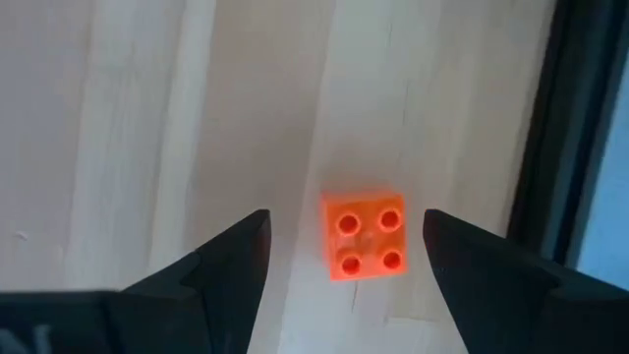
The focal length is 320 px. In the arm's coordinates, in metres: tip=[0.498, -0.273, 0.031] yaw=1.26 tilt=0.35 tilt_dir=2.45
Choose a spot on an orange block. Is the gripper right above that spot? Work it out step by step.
Orange block: pixel (364, 216)
Going straight down, the gripper lands at: (336, 223)
Gap right in the picture ≈ 0.011 m
Gap up in the picture ≈ 0.002 m
Picture right, in the arm's axes = (cos(yaw), sin(yaw)) = (cos(1.26), sin(1.26)) = (0.306, 0.952)
Picture up, in the arm's axes = (-sin(yaw), cos(yaw)) = (-0.952, 0.306)
Move = gap right · picture right + gap up · picture up = 0.011 · (0.306, 0.952) + 0.002 · (-0.952, 0.306) = (0.001, 0.011) m
New position = tip + move = (0.498, -0.273) + (0.001, 0.011) = (0.499, -0.262) m
Distance to move = √(0.001² + 0.011²) = 0.011 m
Lined up (within 0.02 m)? 0.011 < 0.02, so yes
